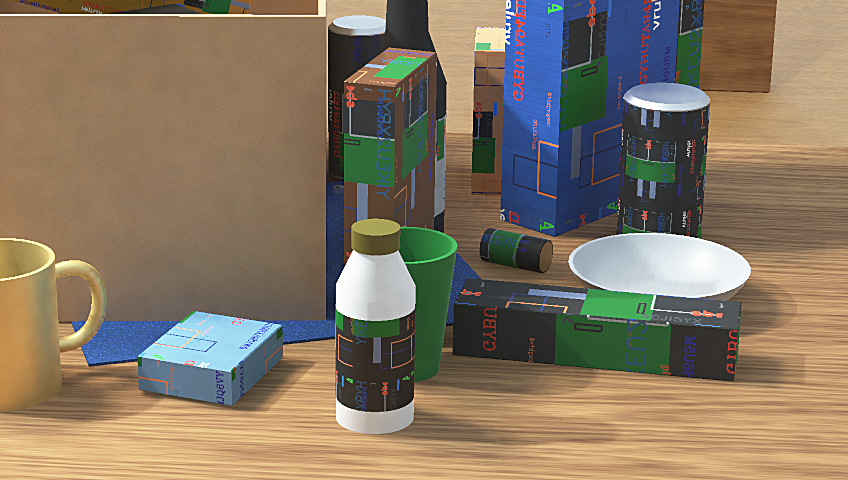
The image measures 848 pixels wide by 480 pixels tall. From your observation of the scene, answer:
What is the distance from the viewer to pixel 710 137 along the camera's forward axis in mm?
4034

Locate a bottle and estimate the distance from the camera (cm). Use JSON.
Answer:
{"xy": [375, 333], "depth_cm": 124.2}

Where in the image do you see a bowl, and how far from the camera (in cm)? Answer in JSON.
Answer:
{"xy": [660, 266], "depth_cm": 151.6}

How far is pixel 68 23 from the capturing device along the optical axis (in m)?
1.347

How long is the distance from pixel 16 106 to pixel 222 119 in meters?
0.139

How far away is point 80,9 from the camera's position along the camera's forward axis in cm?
156.2

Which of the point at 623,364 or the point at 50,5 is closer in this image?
the point at 623,364

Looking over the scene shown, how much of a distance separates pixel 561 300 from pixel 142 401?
290 millimetres

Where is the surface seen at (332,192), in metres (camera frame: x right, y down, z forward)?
(-0.076, -0.040, 1.686)

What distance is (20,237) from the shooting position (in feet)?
4.588

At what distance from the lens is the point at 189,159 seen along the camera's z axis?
54.49 inches

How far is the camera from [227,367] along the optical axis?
4.237ft

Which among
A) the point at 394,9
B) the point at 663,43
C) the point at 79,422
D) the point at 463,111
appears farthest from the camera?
the point at 463,111

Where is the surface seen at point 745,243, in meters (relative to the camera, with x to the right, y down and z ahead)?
(0.253, 0.003, 1.593)

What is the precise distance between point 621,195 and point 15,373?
1.694 feet

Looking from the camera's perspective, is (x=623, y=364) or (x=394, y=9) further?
(x=394, y=9)

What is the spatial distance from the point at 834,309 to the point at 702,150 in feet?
0.543

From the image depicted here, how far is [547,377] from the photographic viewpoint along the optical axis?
1.349 metres

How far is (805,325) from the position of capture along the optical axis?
4.721 feet
